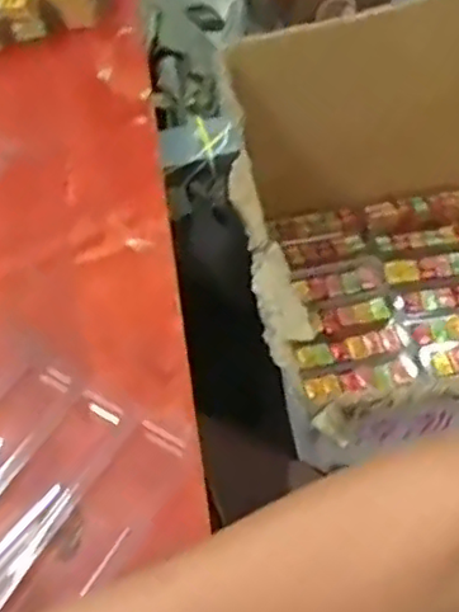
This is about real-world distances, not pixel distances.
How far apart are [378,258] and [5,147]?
16.24 inches

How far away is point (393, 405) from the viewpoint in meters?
0.458

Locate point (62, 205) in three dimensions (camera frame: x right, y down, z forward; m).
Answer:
(-0.112, -0.067, 0.501)

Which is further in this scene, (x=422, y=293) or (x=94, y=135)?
(x=422, y=293)

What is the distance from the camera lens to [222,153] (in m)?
0.580

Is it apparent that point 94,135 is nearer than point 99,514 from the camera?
No

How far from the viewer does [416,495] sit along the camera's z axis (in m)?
0.286

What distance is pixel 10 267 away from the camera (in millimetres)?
470

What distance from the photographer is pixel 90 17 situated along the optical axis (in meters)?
0.586

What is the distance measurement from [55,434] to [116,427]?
3.4cm

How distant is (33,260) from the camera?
0.474 metres

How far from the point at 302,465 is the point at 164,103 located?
49.1cm

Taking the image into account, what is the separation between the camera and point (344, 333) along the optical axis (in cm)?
75.1

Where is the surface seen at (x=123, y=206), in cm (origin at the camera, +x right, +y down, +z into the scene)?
(-7.0, -6.5, 49.7)

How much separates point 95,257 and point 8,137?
132mm

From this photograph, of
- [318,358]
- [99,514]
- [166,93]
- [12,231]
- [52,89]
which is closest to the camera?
[99,514]

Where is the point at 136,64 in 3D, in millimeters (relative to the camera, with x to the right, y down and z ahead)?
(-71, -182, 581)

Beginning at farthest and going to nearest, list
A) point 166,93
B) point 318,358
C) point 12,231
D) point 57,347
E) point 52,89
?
point 166,93 → point 318,358 → point 52,89 → point 12,231 → point 57,347

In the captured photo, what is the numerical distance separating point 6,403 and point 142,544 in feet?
0.373

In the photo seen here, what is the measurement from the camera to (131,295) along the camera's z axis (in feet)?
1.494

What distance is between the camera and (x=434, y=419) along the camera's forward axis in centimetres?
49.6

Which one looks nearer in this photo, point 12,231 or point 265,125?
point 12,231

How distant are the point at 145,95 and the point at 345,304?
1.039 feet
